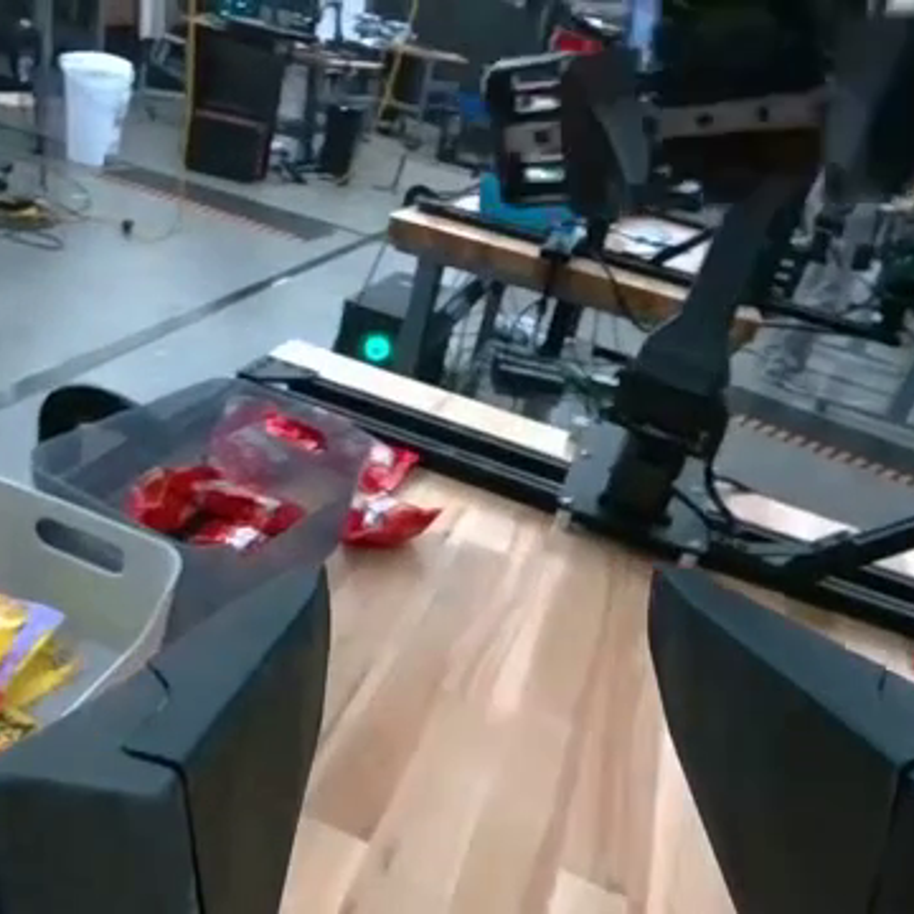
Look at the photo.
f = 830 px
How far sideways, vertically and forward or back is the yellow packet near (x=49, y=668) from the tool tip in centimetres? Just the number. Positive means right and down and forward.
[-20.0, 18.3, 25.5]

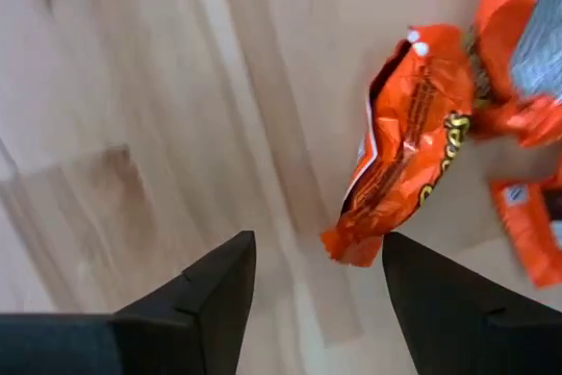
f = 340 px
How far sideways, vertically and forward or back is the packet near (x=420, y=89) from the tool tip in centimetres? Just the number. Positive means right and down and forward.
[2.6, -5.0, 0.3]

